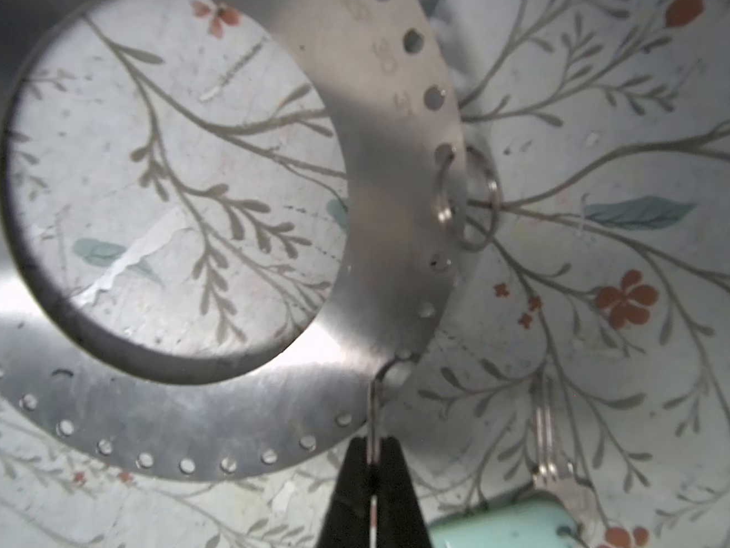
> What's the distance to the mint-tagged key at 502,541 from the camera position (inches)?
4.5 inches
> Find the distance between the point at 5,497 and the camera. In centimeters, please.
11.7 centimeters
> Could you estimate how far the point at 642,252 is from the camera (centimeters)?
9.8 centimeters
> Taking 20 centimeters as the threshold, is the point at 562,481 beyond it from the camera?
nope
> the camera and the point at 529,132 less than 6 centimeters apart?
nope
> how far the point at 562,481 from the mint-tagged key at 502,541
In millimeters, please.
24 millimeters
